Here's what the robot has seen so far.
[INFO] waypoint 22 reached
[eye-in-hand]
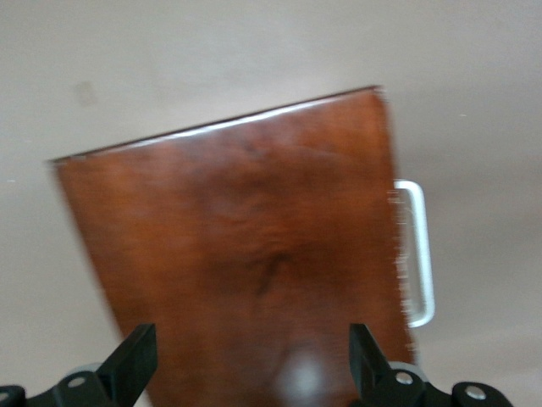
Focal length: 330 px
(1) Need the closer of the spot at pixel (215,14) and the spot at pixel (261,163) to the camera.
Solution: the spot at pixel (261,163)
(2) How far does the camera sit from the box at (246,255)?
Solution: approximately 10.8 in
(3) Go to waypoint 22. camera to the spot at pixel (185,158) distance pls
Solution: approximately 9.9 in
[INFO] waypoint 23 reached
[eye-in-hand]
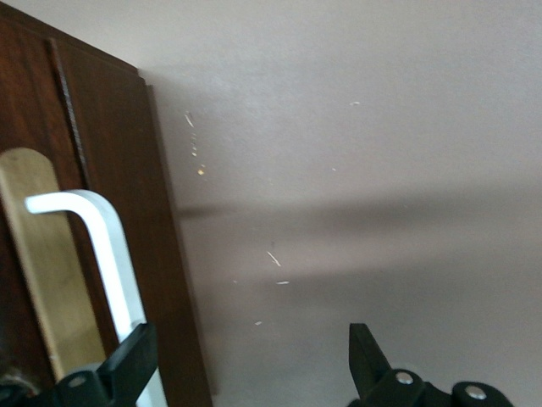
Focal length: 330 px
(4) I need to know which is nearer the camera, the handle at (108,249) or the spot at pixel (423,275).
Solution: the handle at (108,249)
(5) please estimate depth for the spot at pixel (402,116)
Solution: approximately 10.3 in
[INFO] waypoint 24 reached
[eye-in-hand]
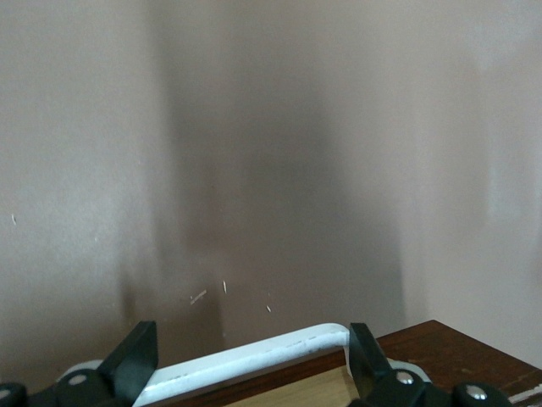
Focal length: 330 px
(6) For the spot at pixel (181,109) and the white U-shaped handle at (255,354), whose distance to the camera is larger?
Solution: the spot at pixel (181,109)
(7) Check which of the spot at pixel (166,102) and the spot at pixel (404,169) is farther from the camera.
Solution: the spot at pixel (404,169)
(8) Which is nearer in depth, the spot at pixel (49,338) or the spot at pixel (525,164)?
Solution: the spot at pixel (49,338)
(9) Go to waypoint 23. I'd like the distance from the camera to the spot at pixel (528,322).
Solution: approximately 11.2 in
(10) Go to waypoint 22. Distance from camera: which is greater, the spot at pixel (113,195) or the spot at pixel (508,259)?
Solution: the spot at pixel (508,259)
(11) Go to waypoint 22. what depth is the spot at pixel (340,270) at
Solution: approximately 11.0 in
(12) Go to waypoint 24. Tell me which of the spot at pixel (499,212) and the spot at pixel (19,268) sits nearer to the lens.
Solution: the spot at pixel (19,268)
